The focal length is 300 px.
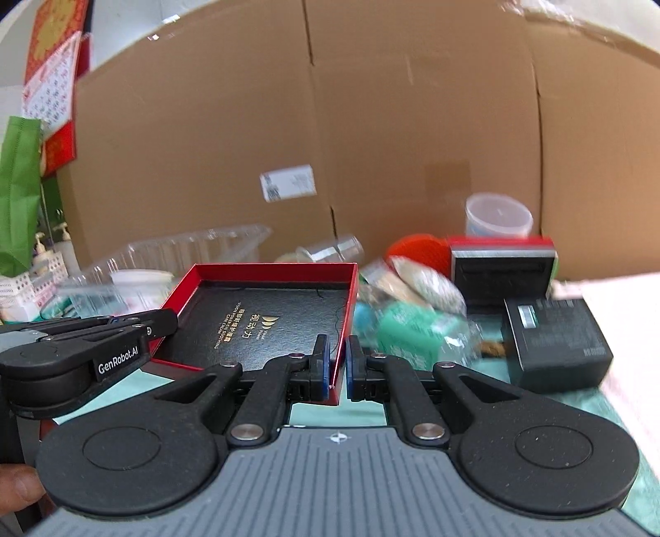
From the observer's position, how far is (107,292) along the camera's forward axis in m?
0.304

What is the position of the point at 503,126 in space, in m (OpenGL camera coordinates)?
(0.241, 0.206, -0.374)

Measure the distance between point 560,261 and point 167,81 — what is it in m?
0.734

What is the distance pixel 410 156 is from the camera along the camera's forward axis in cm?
40.9

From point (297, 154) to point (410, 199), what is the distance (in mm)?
175

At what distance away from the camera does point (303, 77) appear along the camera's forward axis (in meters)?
0.376

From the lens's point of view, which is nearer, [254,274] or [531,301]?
[254,274]

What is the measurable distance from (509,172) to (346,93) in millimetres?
266

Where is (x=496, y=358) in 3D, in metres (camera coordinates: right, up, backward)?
(0.170, -0.099, -0.293)

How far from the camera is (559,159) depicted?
0.377 metres

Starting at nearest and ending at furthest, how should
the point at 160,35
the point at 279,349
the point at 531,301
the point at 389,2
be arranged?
the point at 279,349
the point at 531,301
the point at 389,2
the point at 160,35

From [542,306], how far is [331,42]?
429 millimetres

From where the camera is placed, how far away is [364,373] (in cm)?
9.8

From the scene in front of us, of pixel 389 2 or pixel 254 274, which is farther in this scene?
pixel 389 2

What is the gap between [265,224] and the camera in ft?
1.544

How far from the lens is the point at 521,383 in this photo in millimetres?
225

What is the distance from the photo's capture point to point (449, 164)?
407 millimetres

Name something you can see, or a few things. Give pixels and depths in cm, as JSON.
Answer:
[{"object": "plastic cup", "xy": [497, 217], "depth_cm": 36.1}, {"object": "black carton", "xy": [557, 343], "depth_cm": 22.7}, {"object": "red-topped black case", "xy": [501, 269], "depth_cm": 32.6}]
